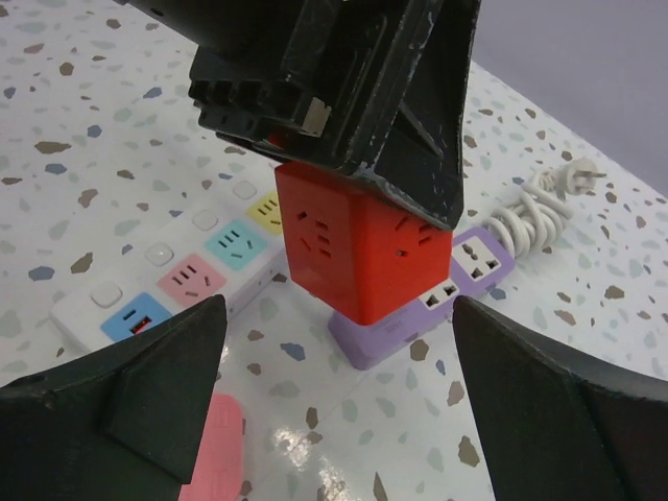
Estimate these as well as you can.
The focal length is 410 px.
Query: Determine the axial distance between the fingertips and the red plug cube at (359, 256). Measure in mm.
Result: approx. 17 mm
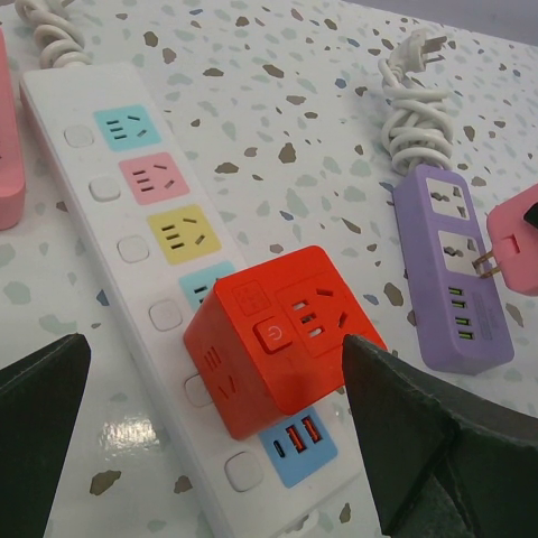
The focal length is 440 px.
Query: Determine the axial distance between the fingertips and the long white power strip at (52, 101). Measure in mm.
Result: approx. 177 mm
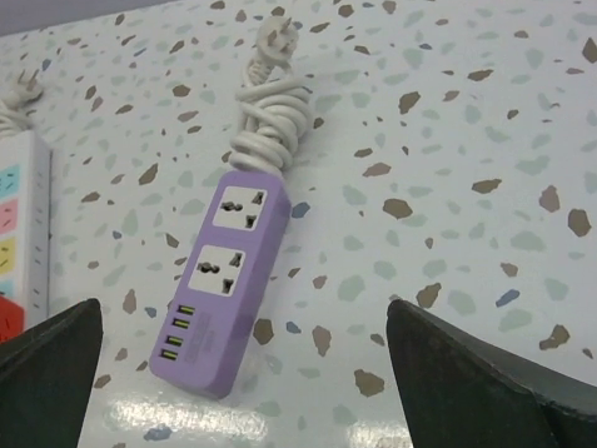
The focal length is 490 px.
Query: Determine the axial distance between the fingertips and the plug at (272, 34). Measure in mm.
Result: approx. 291 mm
